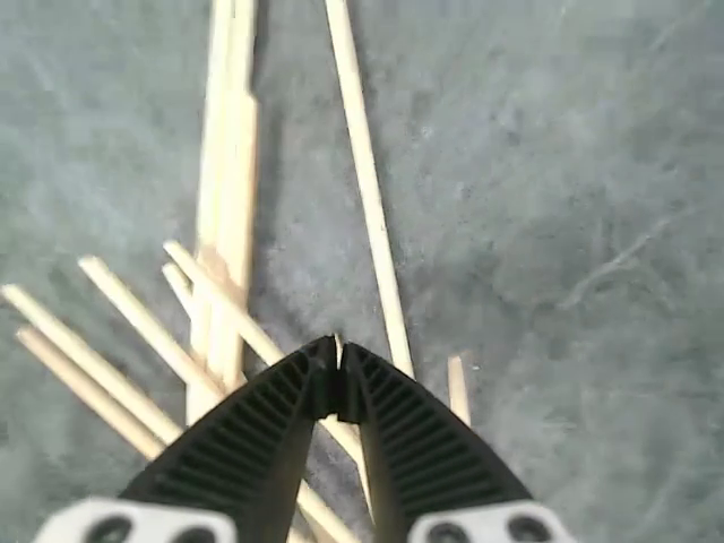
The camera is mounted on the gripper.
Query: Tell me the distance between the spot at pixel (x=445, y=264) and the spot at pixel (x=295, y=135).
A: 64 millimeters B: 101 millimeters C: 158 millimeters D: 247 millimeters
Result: A
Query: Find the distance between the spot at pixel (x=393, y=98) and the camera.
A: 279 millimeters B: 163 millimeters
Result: B
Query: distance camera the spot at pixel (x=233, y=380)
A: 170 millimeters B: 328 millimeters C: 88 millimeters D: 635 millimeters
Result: A
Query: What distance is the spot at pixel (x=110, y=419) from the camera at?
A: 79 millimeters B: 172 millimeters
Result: B
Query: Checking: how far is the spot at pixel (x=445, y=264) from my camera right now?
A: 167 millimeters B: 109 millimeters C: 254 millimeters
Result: A
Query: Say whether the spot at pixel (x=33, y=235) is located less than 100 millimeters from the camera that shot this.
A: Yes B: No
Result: B
